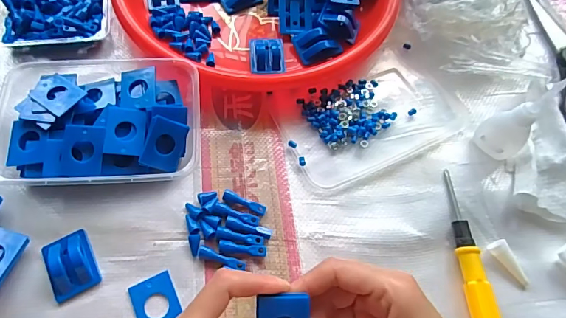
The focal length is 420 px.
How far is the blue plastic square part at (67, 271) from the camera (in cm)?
31.5
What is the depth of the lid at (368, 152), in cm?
38.5
